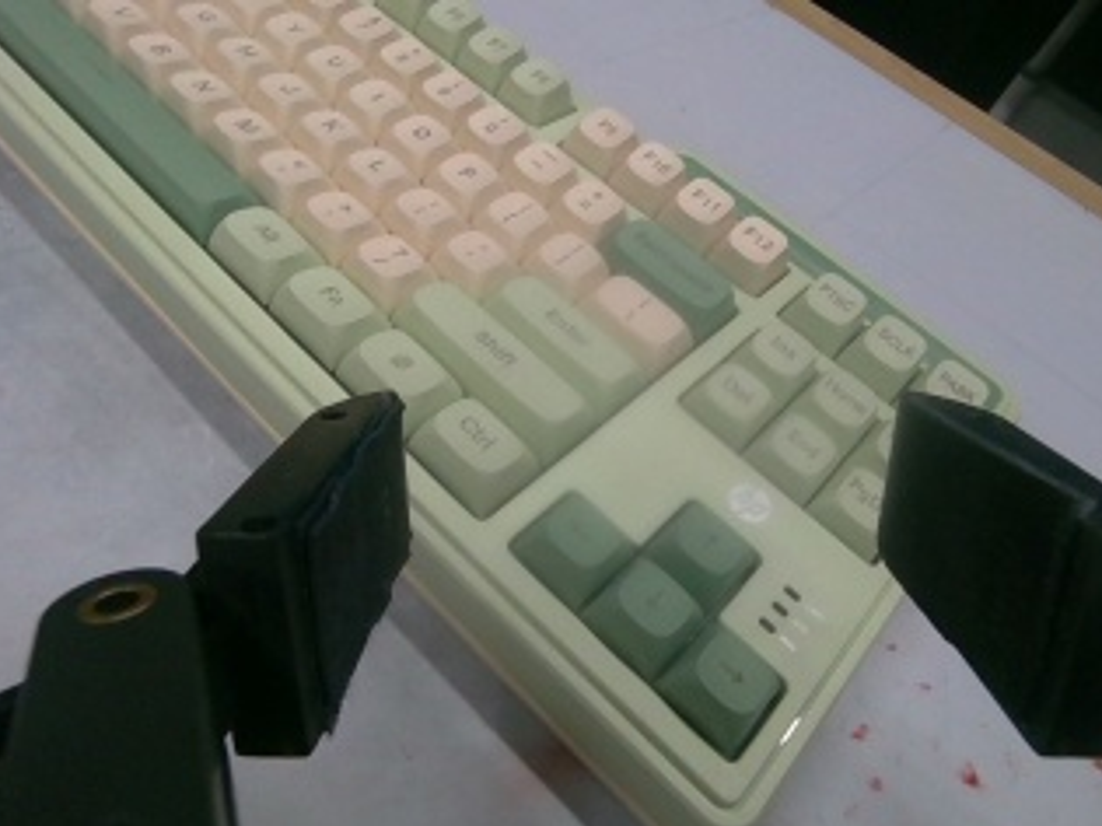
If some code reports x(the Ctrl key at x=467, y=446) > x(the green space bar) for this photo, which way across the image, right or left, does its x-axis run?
Right.
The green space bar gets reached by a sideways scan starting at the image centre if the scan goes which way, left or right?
Left.
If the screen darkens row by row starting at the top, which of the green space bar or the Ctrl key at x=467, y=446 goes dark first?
The green space bar.
